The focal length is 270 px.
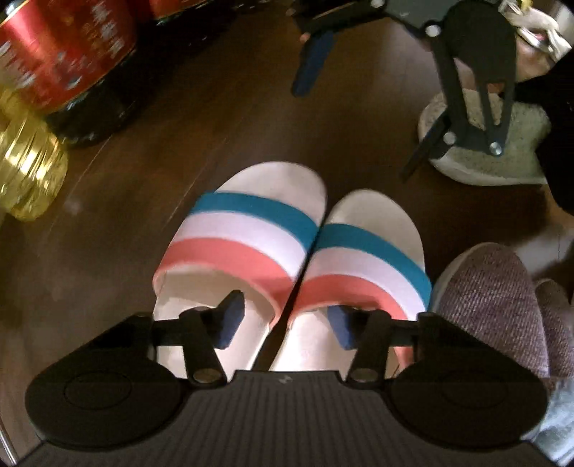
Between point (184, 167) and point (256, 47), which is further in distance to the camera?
point (256, 47)

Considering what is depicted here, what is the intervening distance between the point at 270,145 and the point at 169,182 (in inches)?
4.43

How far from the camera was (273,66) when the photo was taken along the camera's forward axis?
0.31 meters

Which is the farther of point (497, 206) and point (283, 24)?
point (283, 24)

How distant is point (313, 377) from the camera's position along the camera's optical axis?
60mm

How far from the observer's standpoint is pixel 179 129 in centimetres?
28.0

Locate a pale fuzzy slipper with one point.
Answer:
(522, 148)

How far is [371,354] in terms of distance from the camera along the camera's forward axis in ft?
0.23

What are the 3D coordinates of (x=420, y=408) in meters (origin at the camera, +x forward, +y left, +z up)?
(0.045, -0.028, -0.037)

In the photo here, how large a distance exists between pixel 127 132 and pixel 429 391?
377mm

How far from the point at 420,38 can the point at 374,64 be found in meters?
0.23

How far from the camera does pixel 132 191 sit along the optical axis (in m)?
0.26

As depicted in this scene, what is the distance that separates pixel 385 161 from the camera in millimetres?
254

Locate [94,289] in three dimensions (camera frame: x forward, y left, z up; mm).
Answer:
(227, 206, -56)

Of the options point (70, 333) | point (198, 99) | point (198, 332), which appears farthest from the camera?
point (198, 99)

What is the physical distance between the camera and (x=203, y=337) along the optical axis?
83 mm

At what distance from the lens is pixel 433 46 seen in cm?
10.3

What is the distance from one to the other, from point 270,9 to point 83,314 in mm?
559
